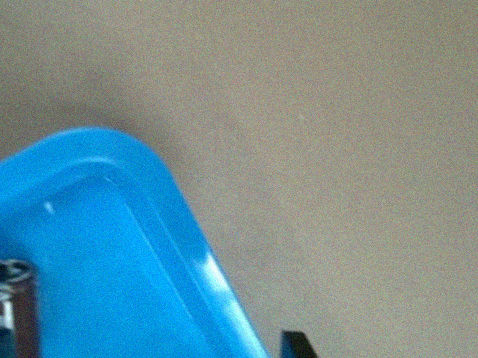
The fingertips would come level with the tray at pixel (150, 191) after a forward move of 2.2 centimeters.
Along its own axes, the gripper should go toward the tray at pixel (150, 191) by 0.0 centimeters right and 5.8 centimeters up.
